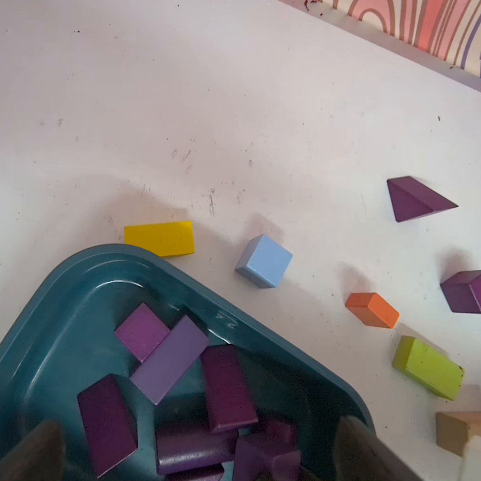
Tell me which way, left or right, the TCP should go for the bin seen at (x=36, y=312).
In the photo, the bin seen at (x=36, y=312) is found to the left of the gripper.

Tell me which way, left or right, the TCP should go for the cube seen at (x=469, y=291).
In the photo, the cube seen at (x=469, y=291) is found to the right of the gripper.

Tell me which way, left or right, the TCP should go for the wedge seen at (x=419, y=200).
In the photo, the wedge seen at (x=419, y=200) is found to the right of the gripper.

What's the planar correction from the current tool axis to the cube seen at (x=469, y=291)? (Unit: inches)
In the tool frame, pointing the fingers straight at the cube seen at (x=469, y=291) calls for a shift of 9.8 inches to the right and 2.9 inches down.

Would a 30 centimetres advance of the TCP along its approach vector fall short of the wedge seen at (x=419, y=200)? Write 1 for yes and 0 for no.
0

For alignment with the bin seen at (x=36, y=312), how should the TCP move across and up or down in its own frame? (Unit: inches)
To line the gripper up with the bin seen at (x=36, y=312) in its own frame, it should move 3.7 inches to the left and 0.9 inches down.

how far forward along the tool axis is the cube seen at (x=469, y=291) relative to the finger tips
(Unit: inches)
For the fingertips to be even with the cube seen at (x=469, y=291), the arm must advance 7.4 inches.

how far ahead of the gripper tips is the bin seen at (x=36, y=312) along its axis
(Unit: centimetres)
Only counting the approach direction, the bin seen at (x=36, y=312) is forward of the fingertip plane by 9.0 centimetres.

